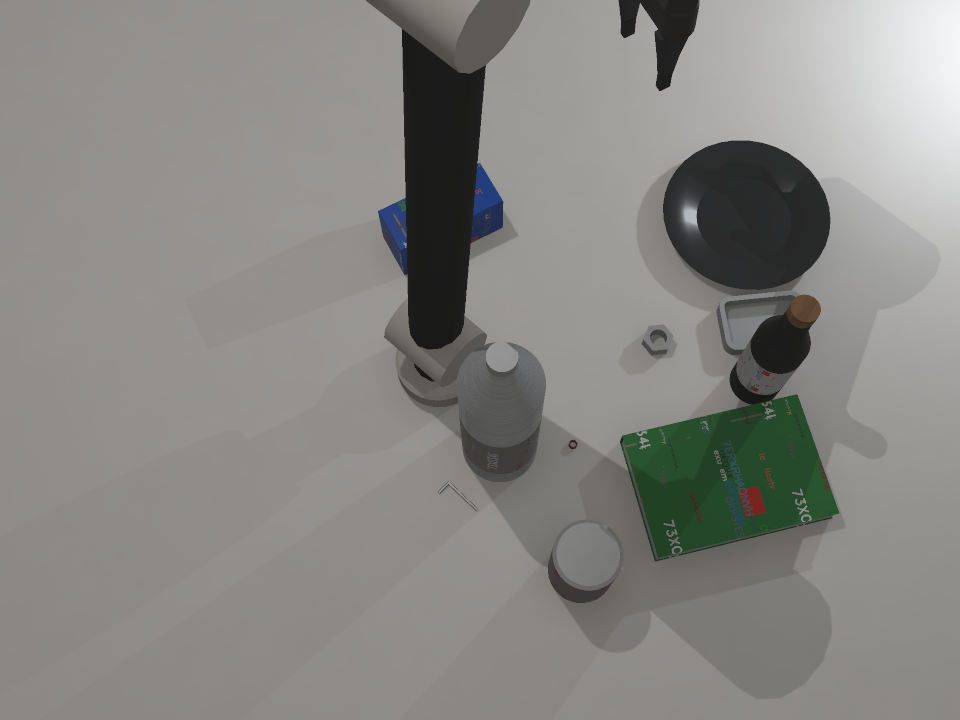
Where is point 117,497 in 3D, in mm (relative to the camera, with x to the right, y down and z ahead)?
(-422, 160, 1295)

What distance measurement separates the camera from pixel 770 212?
140.6cm

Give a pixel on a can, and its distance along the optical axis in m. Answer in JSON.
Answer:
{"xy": [585, 561], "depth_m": 1.155}

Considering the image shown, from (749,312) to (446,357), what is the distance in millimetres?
404

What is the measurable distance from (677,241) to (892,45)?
0.43 meters

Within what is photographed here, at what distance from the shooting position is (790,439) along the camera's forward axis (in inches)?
50.49

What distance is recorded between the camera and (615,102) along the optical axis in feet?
4.81

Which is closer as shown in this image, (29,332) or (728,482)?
(728,482)

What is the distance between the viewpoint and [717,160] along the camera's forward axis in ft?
4.66

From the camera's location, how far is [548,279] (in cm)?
138.2

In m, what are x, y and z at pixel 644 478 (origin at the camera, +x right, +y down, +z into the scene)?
(0.188, 0.135, 1.269)

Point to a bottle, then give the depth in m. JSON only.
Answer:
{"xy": [500, 409], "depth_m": 1.062}

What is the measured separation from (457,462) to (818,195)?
0.56 meters

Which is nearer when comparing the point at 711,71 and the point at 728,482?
the point at 728,482

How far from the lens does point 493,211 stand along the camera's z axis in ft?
4.43

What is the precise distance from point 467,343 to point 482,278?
20.2cm

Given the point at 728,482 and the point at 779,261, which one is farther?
the point at 779,261

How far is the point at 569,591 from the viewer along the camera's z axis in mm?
1187

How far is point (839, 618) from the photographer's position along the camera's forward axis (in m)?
1.24
